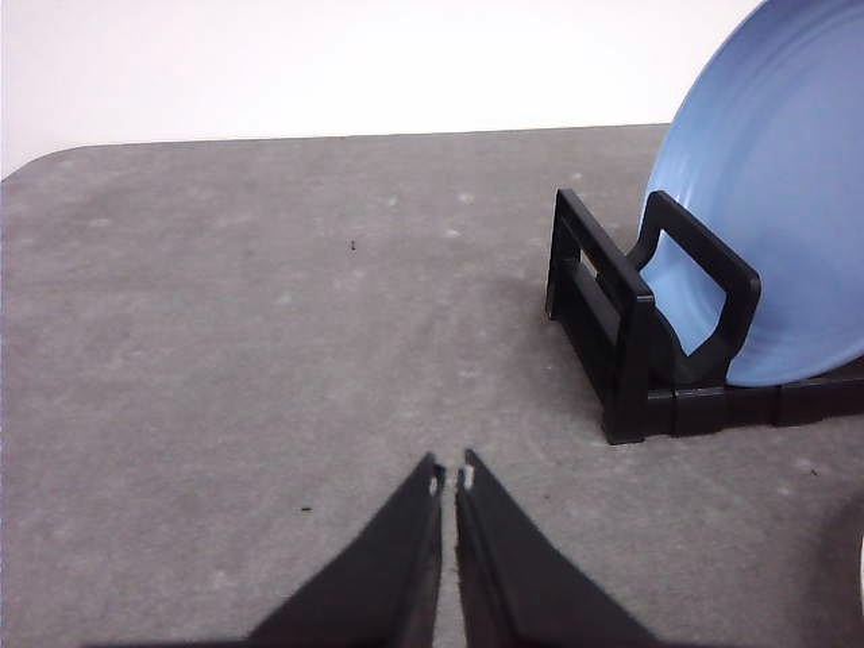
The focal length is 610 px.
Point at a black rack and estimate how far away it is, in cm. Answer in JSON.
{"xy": [655, 390], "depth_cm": 28.5}
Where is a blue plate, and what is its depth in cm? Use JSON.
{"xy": [760, 155], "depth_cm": 33.4}
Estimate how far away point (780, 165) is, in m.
0.32
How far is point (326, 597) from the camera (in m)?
0.07
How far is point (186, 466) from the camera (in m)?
0.28
